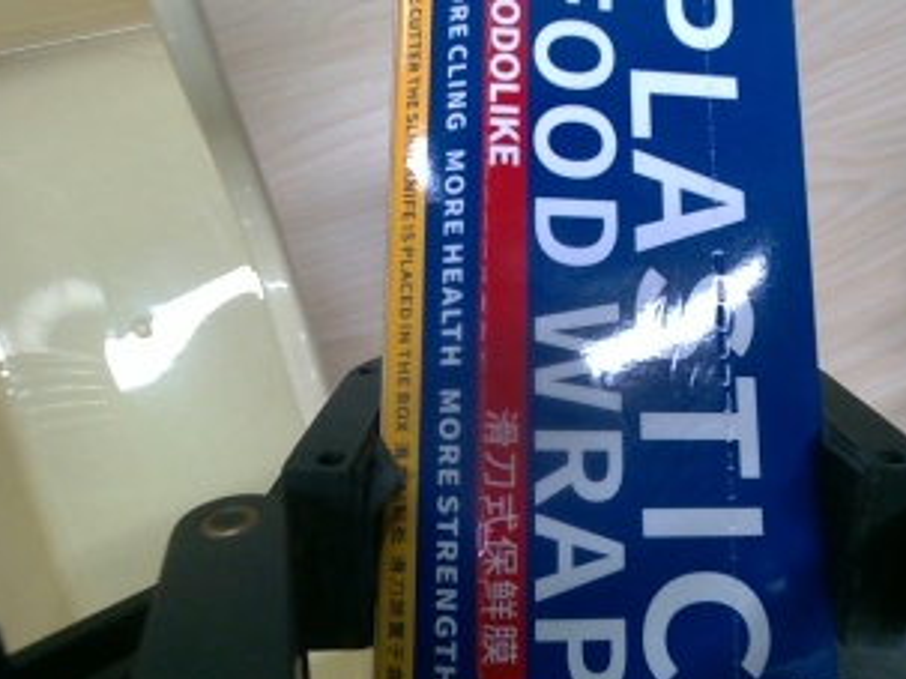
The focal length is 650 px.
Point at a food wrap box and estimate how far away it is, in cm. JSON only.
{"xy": [599, 584], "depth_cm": 7.7}
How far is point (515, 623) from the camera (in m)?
0.07
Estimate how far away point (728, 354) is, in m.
0.08
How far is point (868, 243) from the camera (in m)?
0.41
